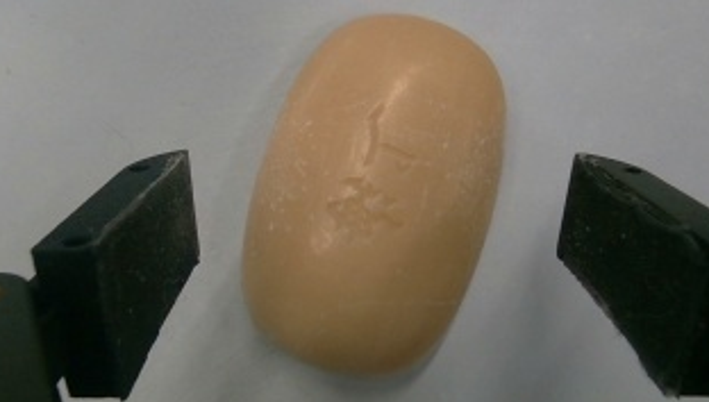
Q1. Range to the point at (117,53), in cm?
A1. about 15.0 centimetres

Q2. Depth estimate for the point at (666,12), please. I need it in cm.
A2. about 15.1 centimetres

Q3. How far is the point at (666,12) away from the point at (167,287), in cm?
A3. about 16.2 centimetres

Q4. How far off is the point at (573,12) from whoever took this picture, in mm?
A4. about 151 millimetres

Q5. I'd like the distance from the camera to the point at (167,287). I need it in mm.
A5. about 92 millimetres

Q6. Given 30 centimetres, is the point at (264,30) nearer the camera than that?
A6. yes

